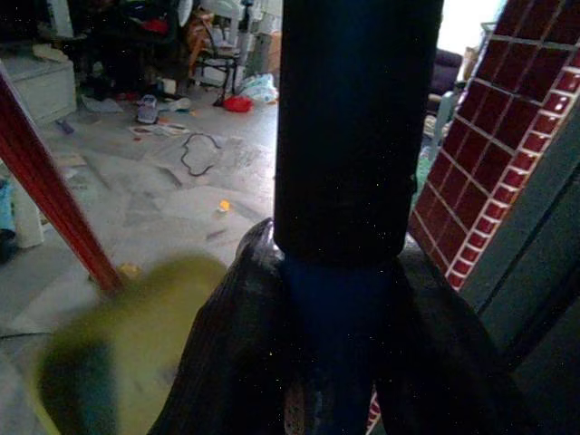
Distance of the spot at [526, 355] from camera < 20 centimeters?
no
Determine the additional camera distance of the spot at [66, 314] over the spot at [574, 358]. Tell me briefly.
Just about 55.1 centimeters.
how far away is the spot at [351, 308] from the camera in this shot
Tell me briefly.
About 6.5 centimeters from the camera.
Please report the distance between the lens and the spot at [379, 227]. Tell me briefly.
The camera is 6.0 centimeters from the spot at [379, 227].
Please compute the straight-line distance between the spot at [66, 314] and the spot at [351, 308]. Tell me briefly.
Roughly 107.4 centimeters.
